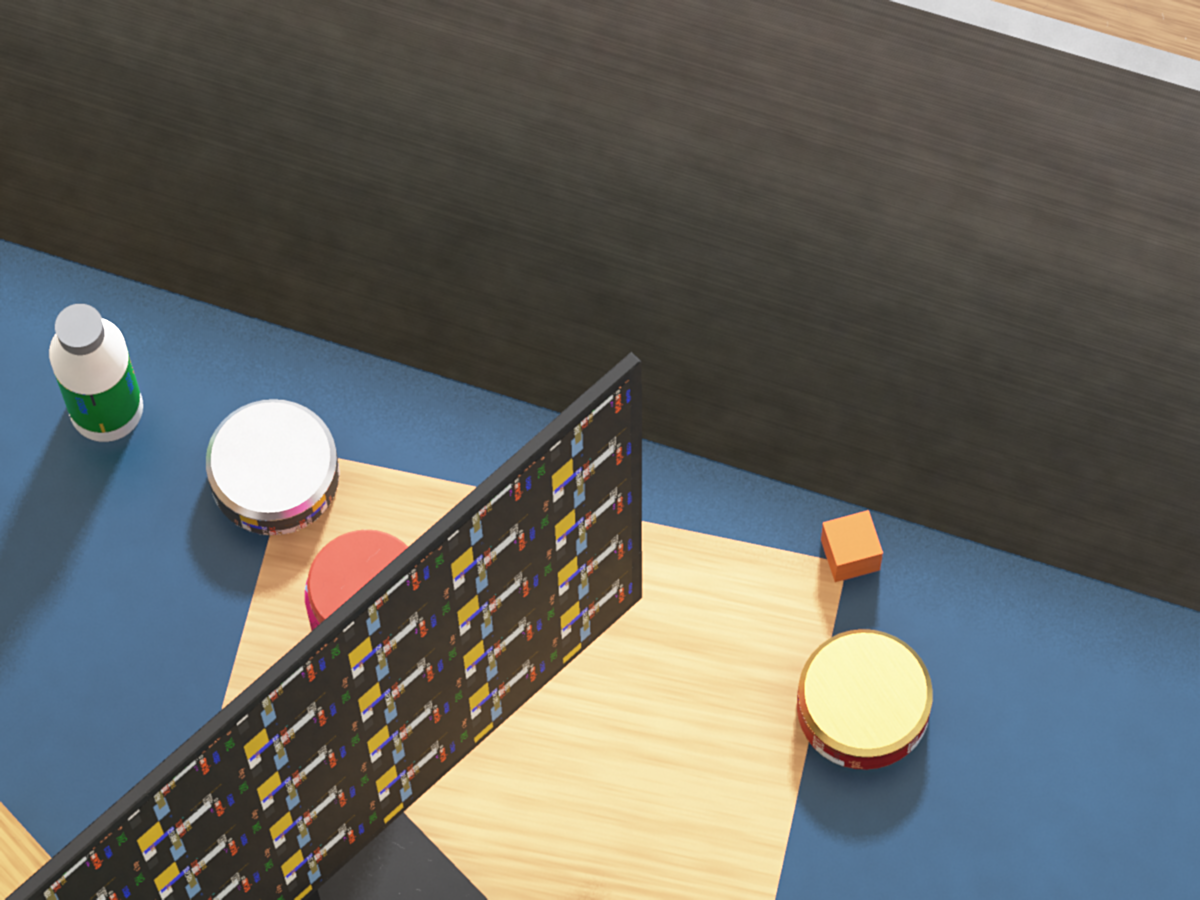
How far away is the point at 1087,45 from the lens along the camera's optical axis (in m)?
2.376

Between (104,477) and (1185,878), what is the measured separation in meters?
0.746

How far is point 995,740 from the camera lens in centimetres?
243.0

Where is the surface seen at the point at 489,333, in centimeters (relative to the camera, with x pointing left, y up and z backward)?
(9.0, 9.4, -309.1)

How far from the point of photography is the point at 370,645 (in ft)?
6.623

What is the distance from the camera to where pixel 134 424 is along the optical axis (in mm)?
2516

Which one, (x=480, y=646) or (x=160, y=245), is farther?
(x=160, y=245)

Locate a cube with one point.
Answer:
[851, 546]

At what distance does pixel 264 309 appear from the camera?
320.7 centimetres

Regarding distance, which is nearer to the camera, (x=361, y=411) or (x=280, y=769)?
(x=280, y=769)

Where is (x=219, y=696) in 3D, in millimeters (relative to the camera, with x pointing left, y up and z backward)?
(244, -158, -2447)

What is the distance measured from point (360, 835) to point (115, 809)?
1.172ft

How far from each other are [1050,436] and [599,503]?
841 mm

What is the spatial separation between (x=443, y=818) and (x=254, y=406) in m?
0.299

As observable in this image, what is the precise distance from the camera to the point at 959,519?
10.216 feet

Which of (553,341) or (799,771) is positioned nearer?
(799,771)

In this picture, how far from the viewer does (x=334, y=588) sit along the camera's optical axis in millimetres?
2345

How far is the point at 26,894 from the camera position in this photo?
1.907 m
